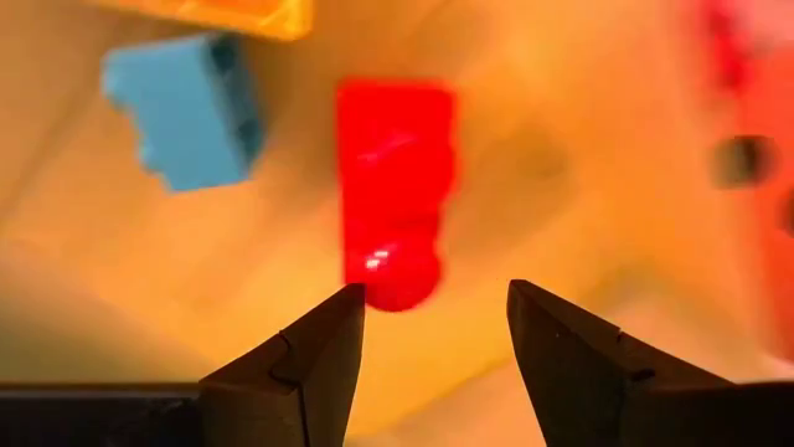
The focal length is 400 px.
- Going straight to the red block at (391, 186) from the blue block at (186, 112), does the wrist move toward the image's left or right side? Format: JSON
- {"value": "right"}
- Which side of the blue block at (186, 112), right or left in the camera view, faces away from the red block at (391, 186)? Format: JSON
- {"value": "left"}
